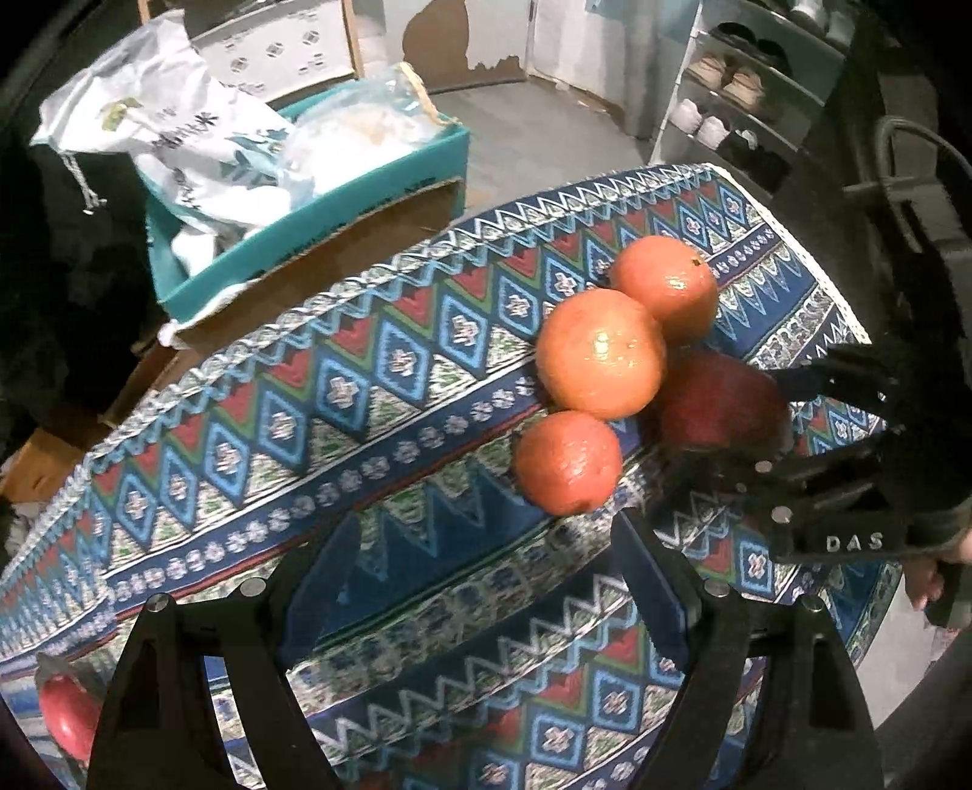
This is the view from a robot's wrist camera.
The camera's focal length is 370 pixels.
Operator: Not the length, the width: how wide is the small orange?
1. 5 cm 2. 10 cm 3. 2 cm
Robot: 1. 5 cm
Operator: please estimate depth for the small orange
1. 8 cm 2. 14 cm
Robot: 2. 14 cm
